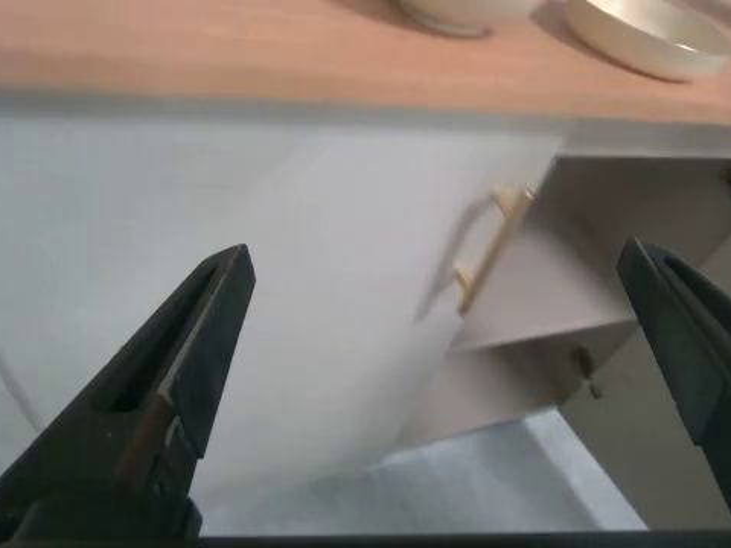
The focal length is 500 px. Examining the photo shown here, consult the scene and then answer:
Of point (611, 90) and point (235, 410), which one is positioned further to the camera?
point (235, 410)

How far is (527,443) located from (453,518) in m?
0.243

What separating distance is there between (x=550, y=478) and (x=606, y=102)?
2.850ft

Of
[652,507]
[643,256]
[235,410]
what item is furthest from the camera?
[652,507]

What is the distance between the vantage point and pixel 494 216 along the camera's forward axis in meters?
0.422

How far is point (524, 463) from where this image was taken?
0.992 meters

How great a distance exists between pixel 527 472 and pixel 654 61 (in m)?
0.849

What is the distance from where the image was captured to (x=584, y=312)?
0.733 metres

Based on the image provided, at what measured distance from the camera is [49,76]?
0.224 meters

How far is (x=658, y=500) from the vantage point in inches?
31.78

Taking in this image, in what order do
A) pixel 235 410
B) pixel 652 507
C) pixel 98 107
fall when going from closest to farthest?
pixel 98 107
pixel 235 410
pixel 652 507

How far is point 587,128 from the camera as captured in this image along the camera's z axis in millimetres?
378

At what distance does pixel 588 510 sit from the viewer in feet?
3.103

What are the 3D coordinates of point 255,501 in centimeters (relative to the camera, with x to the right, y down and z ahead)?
(-18.3, 38.3, 83.8)

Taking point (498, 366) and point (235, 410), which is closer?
point (235, 410)

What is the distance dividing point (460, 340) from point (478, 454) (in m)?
0.453

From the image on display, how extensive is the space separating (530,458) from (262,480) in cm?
57.3

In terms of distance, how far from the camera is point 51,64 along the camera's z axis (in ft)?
0.726

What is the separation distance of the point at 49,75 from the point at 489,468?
96.8 centimetres

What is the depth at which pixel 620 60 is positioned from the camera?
14.50 inches

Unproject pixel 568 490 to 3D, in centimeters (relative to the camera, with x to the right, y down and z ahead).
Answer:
(41.6, 44.4, 96.8)

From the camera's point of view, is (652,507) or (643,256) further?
(652,507)

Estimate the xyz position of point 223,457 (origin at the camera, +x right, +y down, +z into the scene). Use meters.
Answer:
(-0.174, 0.226, 0.618)
